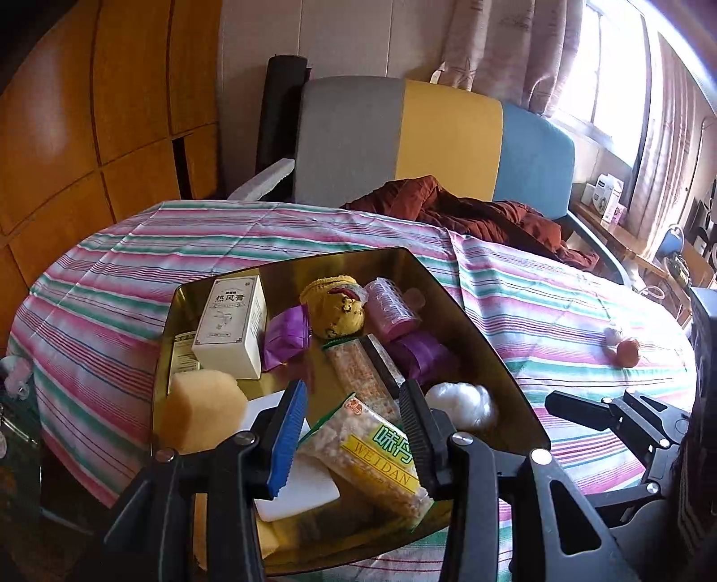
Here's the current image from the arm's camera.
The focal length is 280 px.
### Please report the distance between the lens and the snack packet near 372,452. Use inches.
6.5 inches

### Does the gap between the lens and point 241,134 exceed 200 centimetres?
No

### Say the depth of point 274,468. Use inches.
2.9 inches

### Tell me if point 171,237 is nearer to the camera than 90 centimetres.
Yes

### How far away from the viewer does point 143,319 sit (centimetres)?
29.0 centimetres

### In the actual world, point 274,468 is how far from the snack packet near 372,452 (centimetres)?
10.7 centimetres

